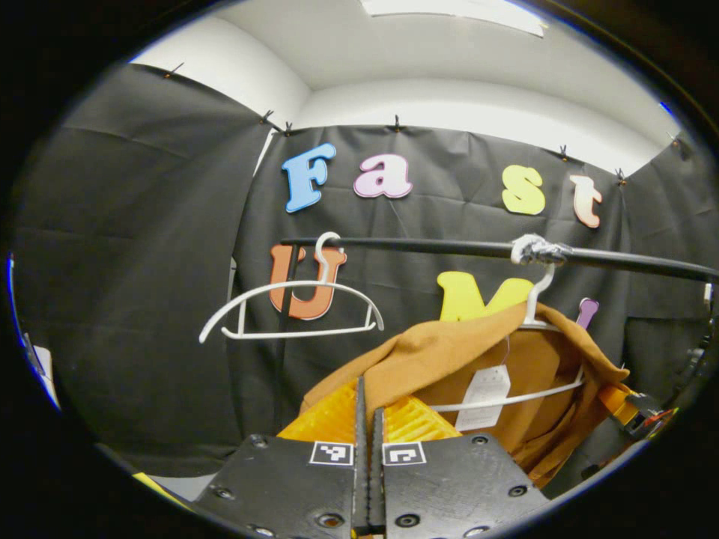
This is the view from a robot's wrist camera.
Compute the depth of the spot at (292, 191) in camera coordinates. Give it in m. ~0.871 m
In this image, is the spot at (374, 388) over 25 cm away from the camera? no
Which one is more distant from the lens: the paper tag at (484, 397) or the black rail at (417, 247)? the black rail
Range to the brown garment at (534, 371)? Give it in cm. ~17.4 cm
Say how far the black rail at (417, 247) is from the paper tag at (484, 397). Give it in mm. ~193 mm
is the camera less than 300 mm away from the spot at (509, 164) no
